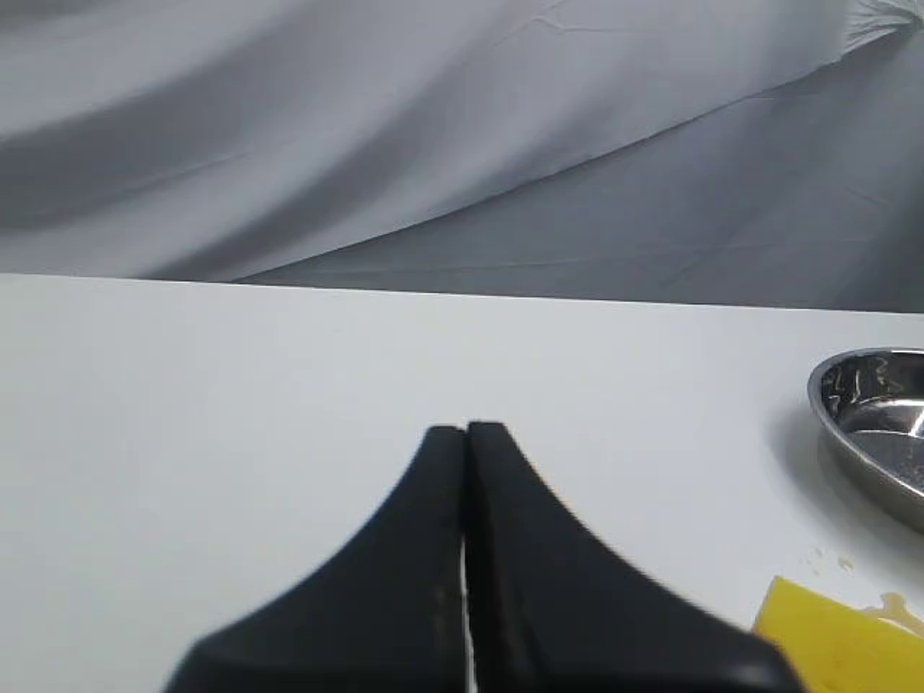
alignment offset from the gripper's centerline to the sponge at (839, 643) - Right: 14.0 cm and down: 13.7 cm
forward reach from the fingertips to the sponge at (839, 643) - 10.7 cm
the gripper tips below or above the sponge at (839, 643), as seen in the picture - Above
